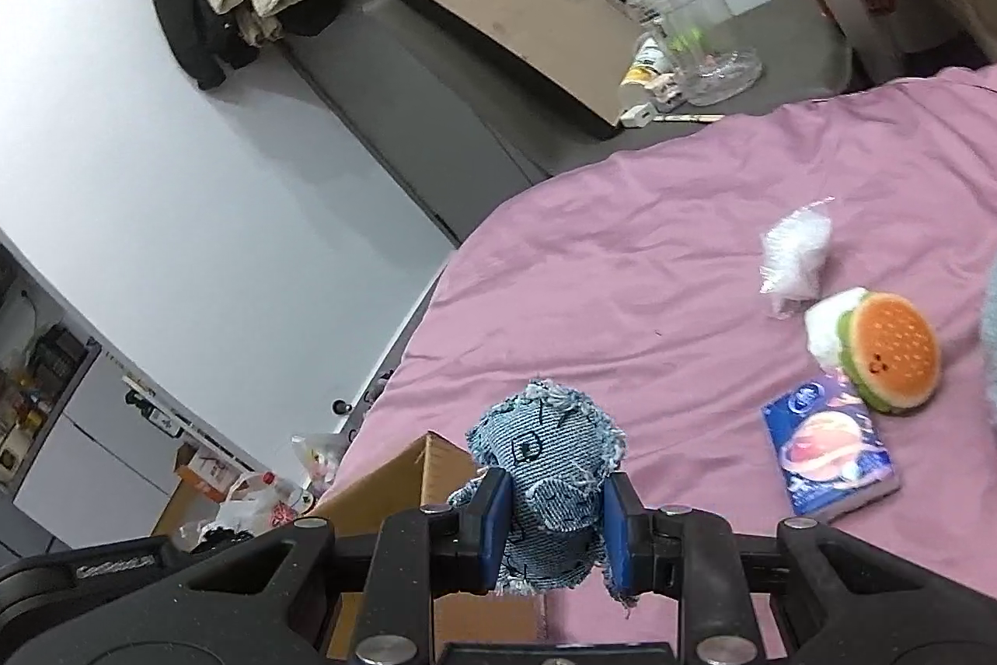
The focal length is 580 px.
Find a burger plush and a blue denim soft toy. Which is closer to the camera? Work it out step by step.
Burger plush: at (888, 360), depth ~ 24.7 cm
Blue denim soft toy: at (550, 453), depth ~ 12.3 cm
Compare the depths: 12.3 < 24.7
Answer: blue denim soft toy
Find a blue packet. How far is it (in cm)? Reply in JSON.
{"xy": [826, 457], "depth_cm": 24.9}
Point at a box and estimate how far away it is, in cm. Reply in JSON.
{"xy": [402, 484], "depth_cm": 35.9}
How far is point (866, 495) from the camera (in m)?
0.232
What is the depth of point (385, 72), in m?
1.364
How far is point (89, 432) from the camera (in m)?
1.861
